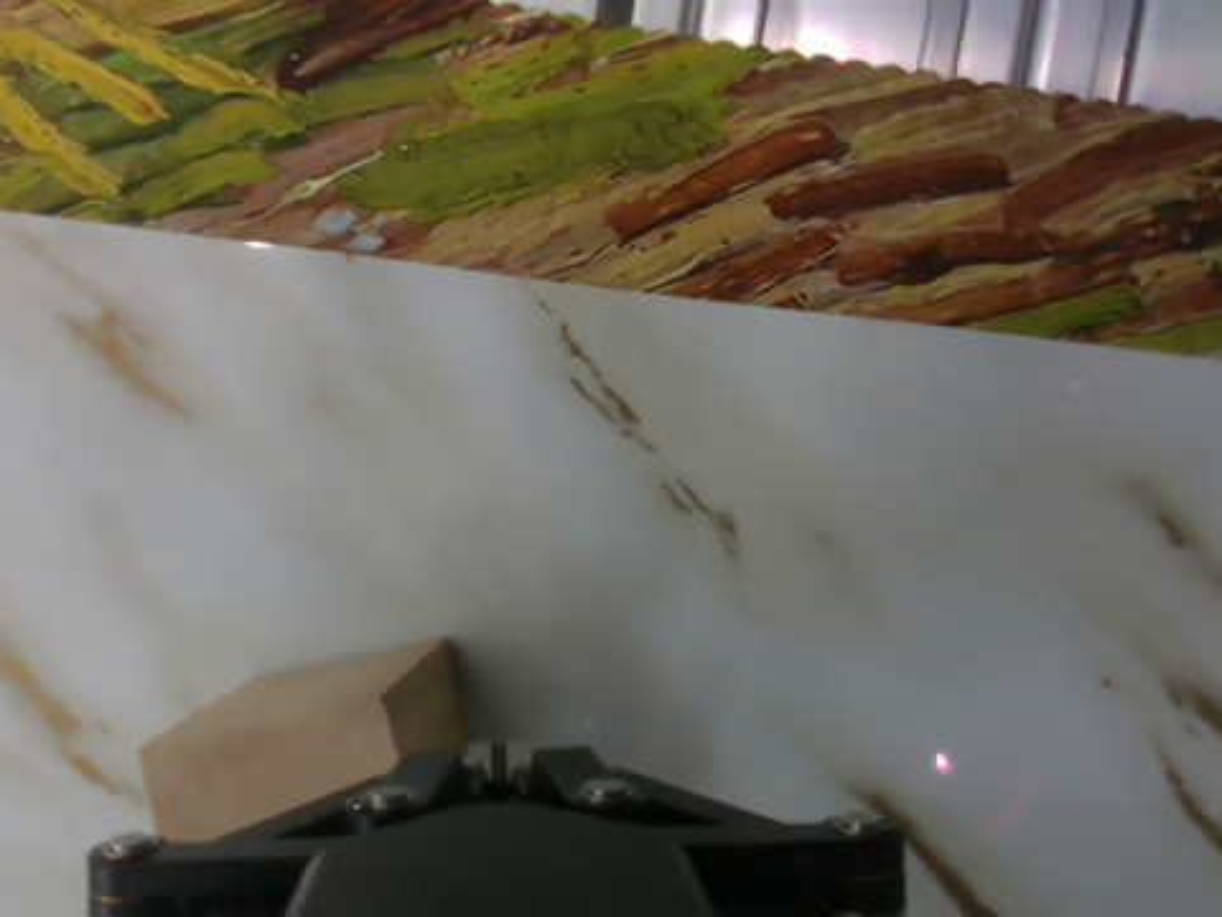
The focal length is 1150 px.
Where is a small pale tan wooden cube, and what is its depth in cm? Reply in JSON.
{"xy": [319, 724], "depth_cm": 24.9}
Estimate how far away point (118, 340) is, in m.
0.318
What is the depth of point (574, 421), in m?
0.297
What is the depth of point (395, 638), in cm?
30.8
